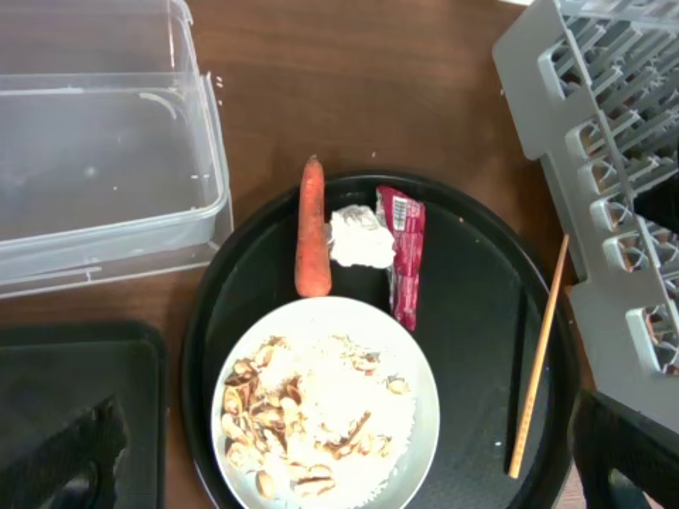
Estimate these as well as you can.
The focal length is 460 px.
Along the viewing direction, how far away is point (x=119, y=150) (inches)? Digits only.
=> 16.1
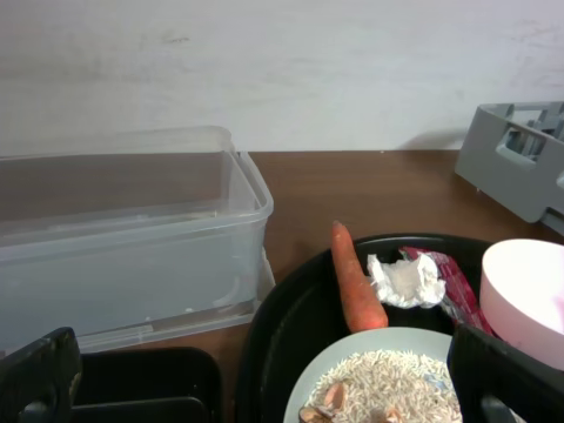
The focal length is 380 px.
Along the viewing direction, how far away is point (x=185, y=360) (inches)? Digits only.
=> 9.5
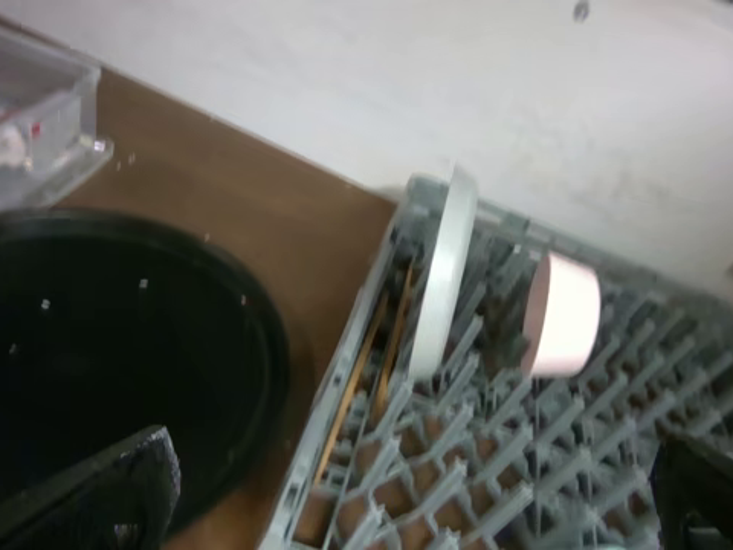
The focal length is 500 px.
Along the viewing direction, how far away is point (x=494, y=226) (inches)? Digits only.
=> 25.3
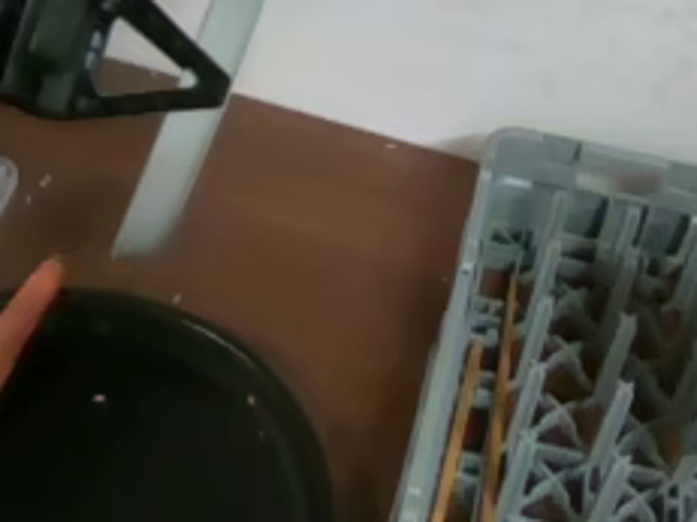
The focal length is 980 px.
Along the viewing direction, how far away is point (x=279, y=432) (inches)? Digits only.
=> 24.9
